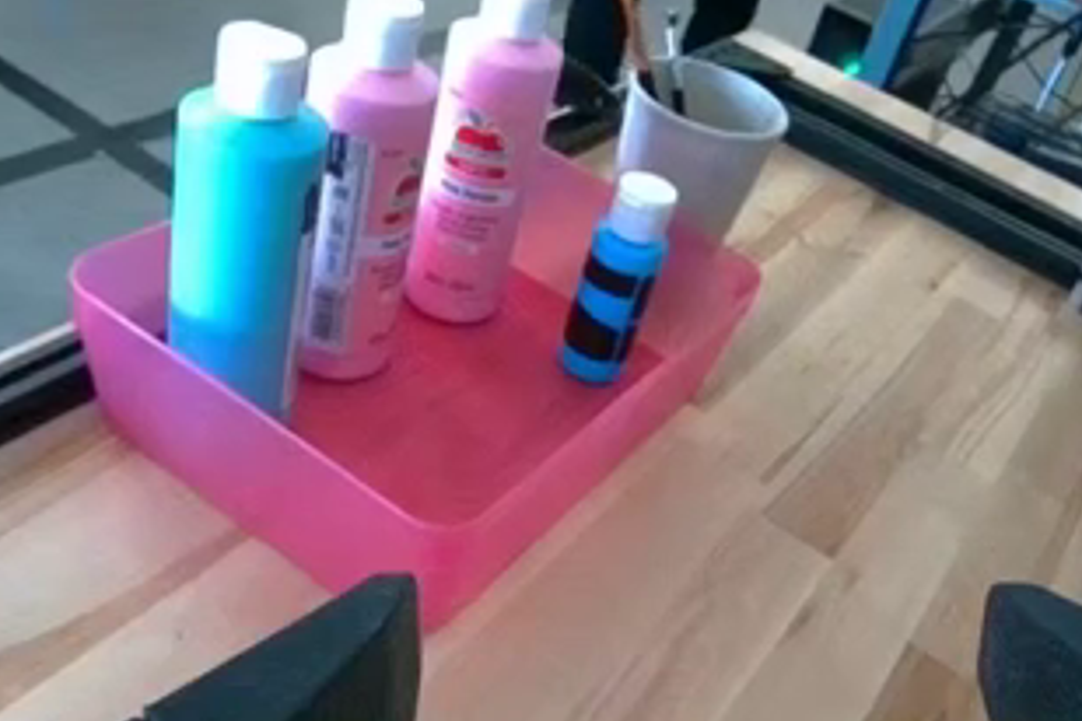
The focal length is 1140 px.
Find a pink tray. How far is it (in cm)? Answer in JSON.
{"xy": [439, 460], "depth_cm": 48.2}
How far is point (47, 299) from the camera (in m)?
1.784
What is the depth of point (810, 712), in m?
0.432
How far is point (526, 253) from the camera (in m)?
0.598
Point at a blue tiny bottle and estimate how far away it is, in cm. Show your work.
Location: (253, 141)
Edges: (173, 208), (312, 226)
Apparent span = √((312 − 173)² + (226 − 208)²) = 140 px
True span ≈ 4.7 cm
Depth = focal length × true span ÷ apparent span = 1140 × 4.7 ÷ 140 = 38.3 cm
